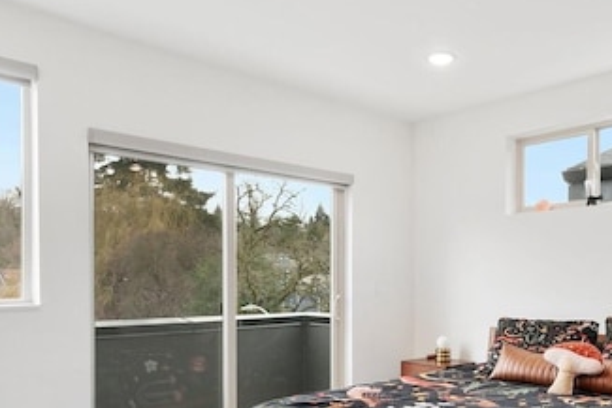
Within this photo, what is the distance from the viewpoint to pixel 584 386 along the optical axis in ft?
9.06

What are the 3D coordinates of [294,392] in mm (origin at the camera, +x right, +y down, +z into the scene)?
(-80, 1378, 4271)

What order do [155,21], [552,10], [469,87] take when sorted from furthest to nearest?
[469,87] → [155,21] → [552,10]

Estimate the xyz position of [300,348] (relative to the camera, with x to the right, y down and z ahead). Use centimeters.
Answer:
(-3, 107, 432)

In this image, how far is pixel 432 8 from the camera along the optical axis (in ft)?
9.66

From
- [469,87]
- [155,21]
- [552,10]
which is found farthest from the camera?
[469,87]

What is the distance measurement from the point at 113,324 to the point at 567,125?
3072mm

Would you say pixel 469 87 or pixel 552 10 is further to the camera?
pixel 469 87

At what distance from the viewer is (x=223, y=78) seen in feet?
13.0

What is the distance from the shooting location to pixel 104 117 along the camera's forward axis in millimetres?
3498

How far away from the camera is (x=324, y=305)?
14.5 feet

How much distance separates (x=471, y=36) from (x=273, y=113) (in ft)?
4.82

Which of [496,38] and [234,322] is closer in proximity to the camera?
[496,38]

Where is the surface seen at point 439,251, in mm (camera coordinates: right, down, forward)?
(1063, 370, 4580)

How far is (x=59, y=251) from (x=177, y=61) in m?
1.29

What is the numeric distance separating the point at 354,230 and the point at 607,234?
6.01ft

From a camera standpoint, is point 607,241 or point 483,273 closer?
point 607,241

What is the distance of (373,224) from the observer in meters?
4.60

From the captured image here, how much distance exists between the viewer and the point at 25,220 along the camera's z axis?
3.28m

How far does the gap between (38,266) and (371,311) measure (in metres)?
2.26

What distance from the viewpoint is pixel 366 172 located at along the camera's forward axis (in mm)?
4594

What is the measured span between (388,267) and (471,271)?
26.9 inches

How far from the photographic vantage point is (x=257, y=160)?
4022mm
